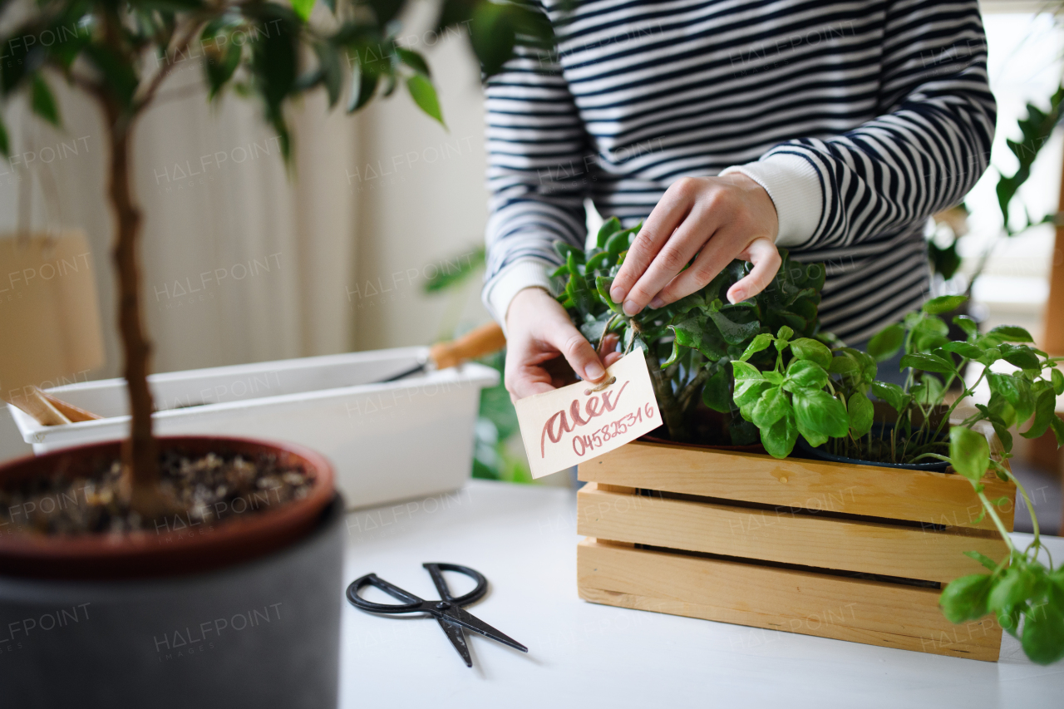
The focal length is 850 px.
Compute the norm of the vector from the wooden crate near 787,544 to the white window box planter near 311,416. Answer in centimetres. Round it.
Estimated: 41 centimetres.
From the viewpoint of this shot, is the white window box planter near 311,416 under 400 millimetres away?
no
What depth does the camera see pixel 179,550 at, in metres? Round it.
Pixel 179,550 sits about 0.35 metres away.
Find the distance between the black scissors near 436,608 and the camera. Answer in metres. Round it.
It's about 0.58 metres away.
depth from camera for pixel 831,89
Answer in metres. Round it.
About 0.73 metres.
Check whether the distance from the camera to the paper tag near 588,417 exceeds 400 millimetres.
yes
